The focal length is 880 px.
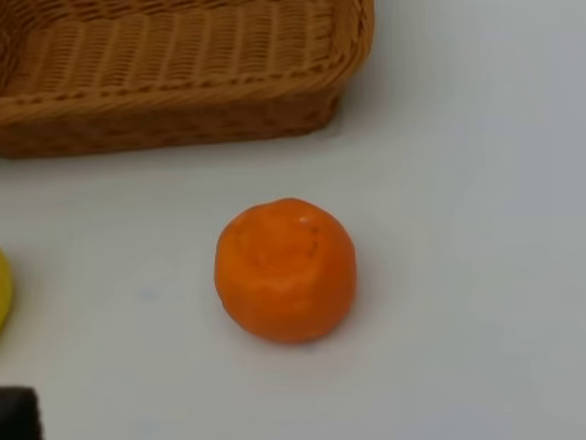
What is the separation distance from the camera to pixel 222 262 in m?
0.430

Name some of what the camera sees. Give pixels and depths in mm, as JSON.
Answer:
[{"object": "orange", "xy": [285, 271], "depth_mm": 417}]

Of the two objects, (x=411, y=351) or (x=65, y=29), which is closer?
(x=411, y=351)

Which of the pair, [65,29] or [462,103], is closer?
[462,103]

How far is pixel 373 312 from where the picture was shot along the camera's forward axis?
17.77 inches

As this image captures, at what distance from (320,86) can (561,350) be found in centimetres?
18.6

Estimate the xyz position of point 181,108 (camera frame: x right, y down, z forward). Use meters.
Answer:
(-0.062, -0.063, 0.496)

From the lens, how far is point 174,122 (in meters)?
0.528

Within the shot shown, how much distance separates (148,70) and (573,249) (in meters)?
0.325

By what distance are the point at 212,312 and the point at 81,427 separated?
3.38 inches

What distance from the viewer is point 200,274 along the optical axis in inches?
19.23

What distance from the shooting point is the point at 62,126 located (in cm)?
53.3

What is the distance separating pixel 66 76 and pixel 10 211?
0.132 meters

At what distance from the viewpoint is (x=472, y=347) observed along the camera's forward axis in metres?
0.428

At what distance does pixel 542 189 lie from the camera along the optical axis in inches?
18.96

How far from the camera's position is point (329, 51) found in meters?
0.594

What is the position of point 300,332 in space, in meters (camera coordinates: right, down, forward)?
(0.004, 0.054, 0.425)

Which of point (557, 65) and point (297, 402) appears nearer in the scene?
point (297, 402)
